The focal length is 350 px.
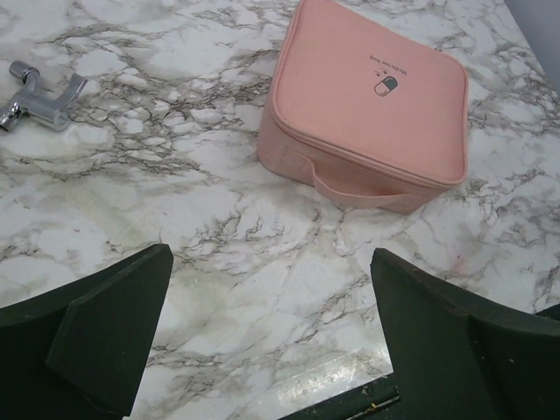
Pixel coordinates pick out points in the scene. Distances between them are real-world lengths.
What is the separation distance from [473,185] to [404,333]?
518 mm

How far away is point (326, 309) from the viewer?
0.406 m

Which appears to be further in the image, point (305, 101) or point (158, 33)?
point (158, 33)

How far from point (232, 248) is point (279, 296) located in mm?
77

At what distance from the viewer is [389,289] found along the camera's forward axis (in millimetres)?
122

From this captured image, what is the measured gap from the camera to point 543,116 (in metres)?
0.660

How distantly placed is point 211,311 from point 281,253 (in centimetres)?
10.4

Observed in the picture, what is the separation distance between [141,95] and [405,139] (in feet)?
1.076

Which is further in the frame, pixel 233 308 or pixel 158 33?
pixel 158 33

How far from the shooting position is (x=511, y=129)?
0.618m

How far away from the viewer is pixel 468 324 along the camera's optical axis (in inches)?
2.81

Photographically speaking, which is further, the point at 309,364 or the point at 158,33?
the point at 158,33

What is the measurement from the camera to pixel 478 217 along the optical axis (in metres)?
0.523

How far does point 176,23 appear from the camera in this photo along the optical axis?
0.490m

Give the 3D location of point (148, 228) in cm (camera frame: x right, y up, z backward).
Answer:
(-14.5, -2.1, -38.1)

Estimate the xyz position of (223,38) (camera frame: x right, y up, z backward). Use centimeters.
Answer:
(-8.3, 25.1, -50.4)

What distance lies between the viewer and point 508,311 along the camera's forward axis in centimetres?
8.0

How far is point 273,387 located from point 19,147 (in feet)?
1.234

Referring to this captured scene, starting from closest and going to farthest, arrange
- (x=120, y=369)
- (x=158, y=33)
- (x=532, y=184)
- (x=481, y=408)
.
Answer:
1. (x=481, y=408)
2. (x=120, y=369)
3. (x=158, y=33)
4. (x=532, y=184)

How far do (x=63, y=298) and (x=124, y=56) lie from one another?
44.8 centimetres

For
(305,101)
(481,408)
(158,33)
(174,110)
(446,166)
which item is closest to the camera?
(481,408)

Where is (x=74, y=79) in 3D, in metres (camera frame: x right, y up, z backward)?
(-0.238, 0.150, -0.398)

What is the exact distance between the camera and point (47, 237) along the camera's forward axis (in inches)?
13.78
